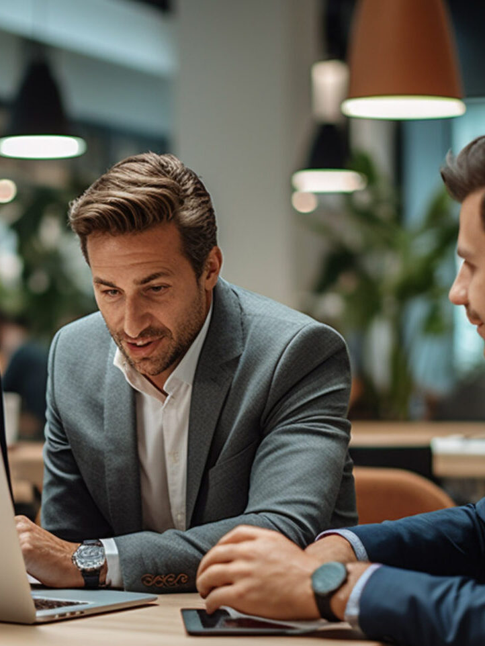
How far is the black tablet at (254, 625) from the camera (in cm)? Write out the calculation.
Edge pixels: (183, 623), (327, 623)
Actual size ≈ 18.5 cm
Size in the image = 327 − 183 = 144 px
Focal length ≈ 1140 px
Distance = focal length × actual size / size in the image = 1140 × 18.5 / 144 = 146.5 cm
